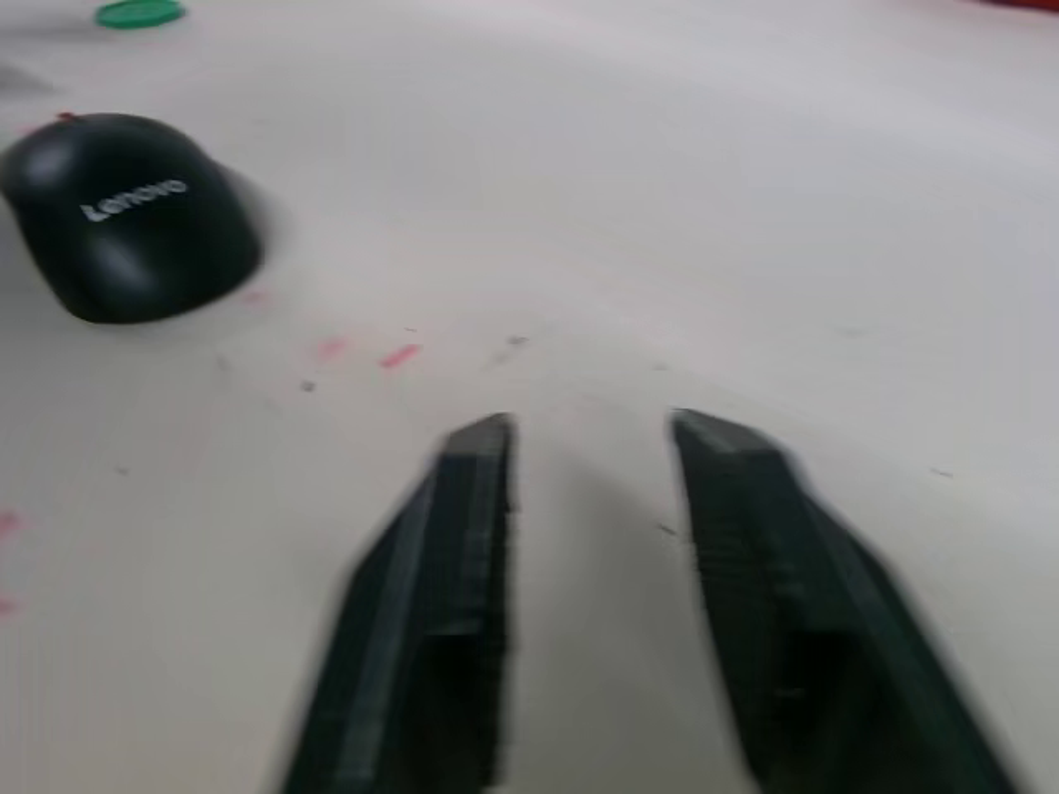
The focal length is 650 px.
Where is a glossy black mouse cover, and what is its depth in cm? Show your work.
Position in the image: (138, 230)
Opposite edges: (35, 260), (218, 168)
Span in the image = √((218 - 35)² + (260 - 168)²) = 205 px
Real span ≈ 5.8 cm
Depth = focal length × real span / span in the image = 650 × 5.8 / 205 = 18.4 cm
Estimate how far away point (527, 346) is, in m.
0.169
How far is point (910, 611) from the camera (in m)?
0.064
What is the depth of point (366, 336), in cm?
17.7
